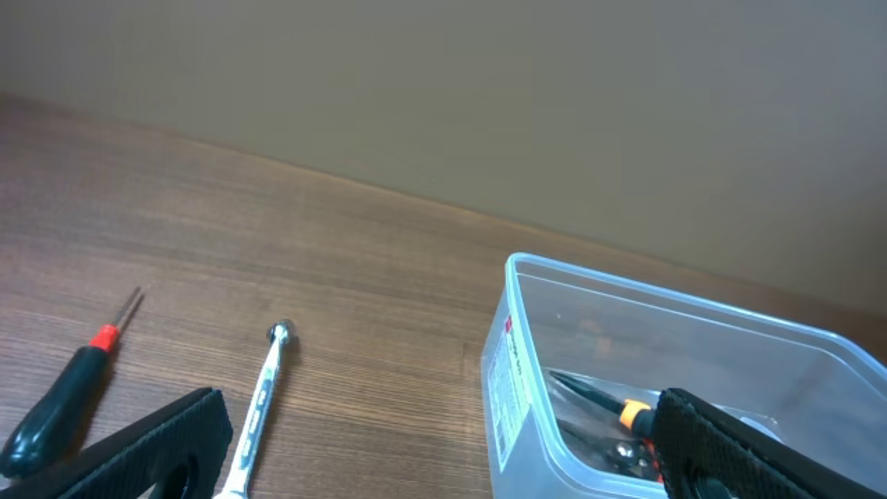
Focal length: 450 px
Q1. If you stood in front of the camera looking at it, would the container at column 589, row 323 be on your left?
A1. yes

Q2. If a wipe transition reveals the image starting from the right edge, is the gripper revealed before or after the wrench at column 282, row 330?
A2. before

Q3. If you crop this photo a little at a time from the top edge, which of the wrench at column 282, row 330 or the screwdriver at column 42, row 438 gets cut off first?
A3. the wrench

Q4. If the photo were a map with north at the top, would the wrench at column 282, row 330 be south of the screwdriver at column 42, row 438?
A4. no

Q5. If you cut out the wrench at column 282, row 330 and the screwdriver at column 42, row 438 and pasted them in a row reversing their left-to-right order, which would be leftmost, the wrench at column 282, row 330 or the screwdriver at column 42, row 438?
A5. the wrench

